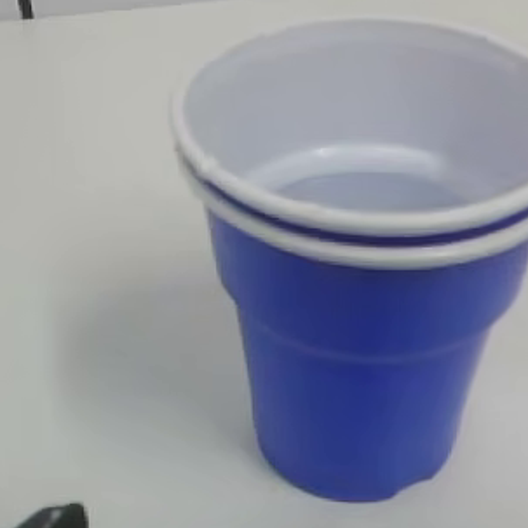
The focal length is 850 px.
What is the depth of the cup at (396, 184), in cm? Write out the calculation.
Actual span: about 9.0 cm
Endpoints: (350, 22), (461, 415)
Apparent span = sqrt((461 - 350)^2 + (415 - 22)^2) = 408 px
Depth = focal length * actual span / apparent span = 850 * 9.0 / 408 = 18.8 cm
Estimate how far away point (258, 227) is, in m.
0.140
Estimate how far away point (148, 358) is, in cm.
22.7
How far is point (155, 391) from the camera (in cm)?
21.9
